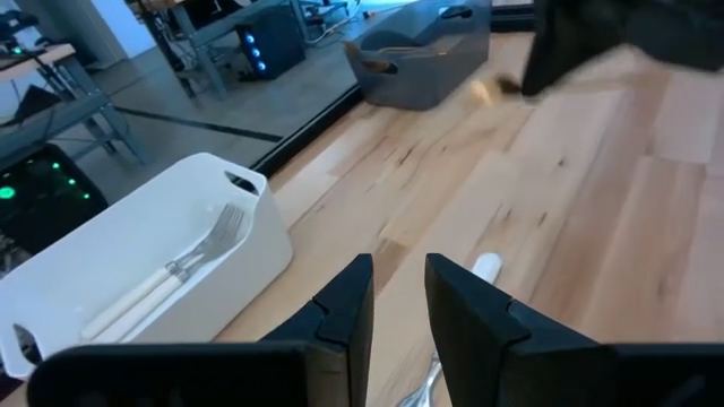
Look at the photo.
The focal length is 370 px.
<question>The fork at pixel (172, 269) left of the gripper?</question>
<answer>Yes</answer>
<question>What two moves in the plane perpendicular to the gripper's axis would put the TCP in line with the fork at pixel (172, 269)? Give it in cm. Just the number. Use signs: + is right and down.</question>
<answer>-19.9, 12.3</answer>
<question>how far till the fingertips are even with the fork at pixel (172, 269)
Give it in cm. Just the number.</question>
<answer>21.5</answer>
